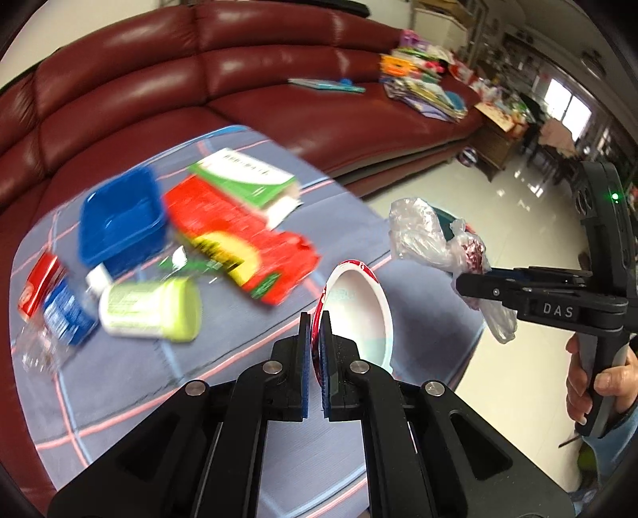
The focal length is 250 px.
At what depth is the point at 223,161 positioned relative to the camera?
318 mm

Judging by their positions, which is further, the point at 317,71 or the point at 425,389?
the point at 317,71

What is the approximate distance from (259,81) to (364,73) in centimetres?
67.0

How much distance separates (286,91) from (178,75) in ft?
1.437

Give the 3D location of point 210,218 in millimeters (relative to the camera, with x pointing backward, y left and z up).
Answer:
(-253, 112, 46)

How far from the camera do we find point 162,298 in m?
0.171

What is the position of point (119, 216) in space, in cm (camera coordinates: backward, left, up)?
(-28.0, 28.7, 6.5)

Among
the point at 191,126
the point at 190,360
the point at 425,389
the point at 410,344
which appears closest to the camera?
the point at 425,389

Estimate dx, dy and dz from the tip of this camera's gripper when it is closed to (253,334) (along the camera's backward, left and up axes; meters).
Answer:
(-0.088, 0.054, -0.035)

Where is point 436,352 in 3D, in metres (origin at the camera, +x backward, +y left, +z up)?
(-0.225, -0.132, -0.099)

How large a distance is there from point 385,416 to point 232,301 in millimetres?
209

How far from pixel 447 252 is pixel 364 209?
0.588ft

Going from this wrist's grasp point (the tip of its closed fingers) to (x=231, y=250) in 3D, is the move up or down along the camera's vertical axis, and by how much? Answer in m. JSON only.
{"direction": "up", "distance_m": 0.044}

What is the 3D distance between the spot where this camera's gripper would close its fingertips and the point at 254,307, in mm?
119

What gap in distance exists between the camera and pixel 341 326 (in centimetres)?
13.0

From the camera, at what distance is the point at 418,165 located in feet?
3.469

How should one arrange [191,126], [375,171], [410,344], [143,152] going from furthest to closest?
[375,171] > [191,126] > [143,152] > [410,344]

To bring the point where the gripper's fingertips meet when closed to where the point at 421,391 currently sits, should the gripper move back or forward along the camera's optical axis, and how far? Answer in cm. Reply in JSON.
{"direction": "back", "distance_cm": 7.0}

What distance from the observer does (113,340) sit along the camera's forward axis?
18.6 cm

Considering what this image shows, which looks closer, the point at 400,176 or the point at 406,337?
the point at 406,337

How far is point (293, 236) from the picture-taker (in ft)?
0.864

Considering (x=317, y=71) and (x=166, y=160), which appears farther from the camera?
(x=317, y=71)

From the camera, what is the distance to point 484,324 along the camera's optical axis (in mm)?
250

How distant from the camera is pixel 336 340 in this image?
0.306 ft

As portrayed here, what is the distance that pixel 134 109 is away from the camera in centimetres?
57.7

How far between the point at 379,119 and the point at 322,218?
2.168 feet

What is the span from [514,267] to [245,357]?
4.650 feet
